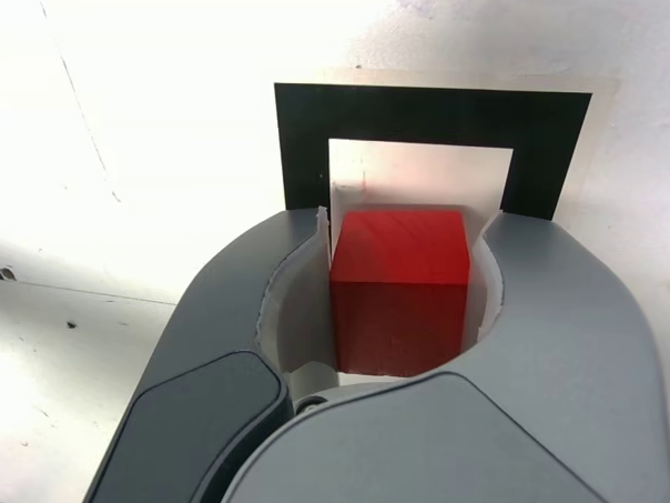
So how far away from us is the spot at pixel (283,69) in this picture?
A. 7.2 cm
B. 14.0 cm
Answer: B
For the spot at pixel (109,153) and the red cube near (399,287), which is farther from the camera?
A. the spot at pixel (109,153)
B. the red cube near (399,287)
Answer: A
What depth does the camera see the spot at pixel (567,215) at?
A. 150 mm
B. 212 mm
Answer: A
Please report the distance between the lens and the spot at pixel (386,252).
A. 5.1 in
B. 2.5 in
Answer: A
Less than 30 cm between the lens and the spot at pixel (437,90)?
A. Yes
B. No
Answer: A
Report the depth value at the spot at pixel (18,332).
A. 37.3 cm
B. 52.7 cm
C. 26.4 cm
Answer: C
